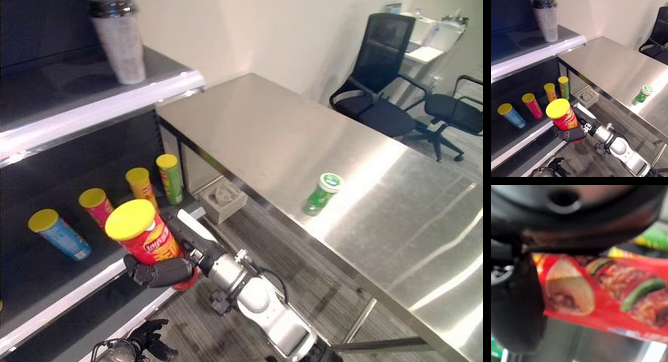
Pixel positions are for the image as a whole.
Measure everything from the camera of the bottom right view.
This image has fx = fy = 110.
[request] What's the range from the camera to pixel column 529, row 253?
Options: 6.6 cm | 3.5 cm
[reply] 6.6 cm
[request] Does pixel column 554, row 282 lie beyond 10 cm of the camera?
Options: No | Yes
[reply] No
[request] Find the depth of pixel column 634, row 271.
Options: 7.6 cm | 26.2 cm | 4.1 cm | 14.1 cm
[reply] 7.6 cm
[request] What's the depth to pixel column 658, row 312?
Options: 7.7 cm | 4.5 cm
[reply] 7.7 cm
[request] Estimate how far from the lens pixel column 542, row 320 is.
Options: 12.9 cm | 7.8 cm | 4.7 cm | 21.3 cm
[reply] 7.8 cm
[request] How much distance lies between pixel column 660, row 290 and pixel column 554, row 282, point to point?
Options: 3.6 cm | 14.5 cm | 29.1 cm | 7.2 cm
[reply] 7.2 cm
[request] distance from camera to pixel column 660, row 328?
Options: 13.3 cm | 7.6 cm
[reply] 7.6 cm
[request] Give me the range from the camera to pixel column 660, row 290.
Options: 4.8 cm | 7.7 cm
[reply] 7.7 cm
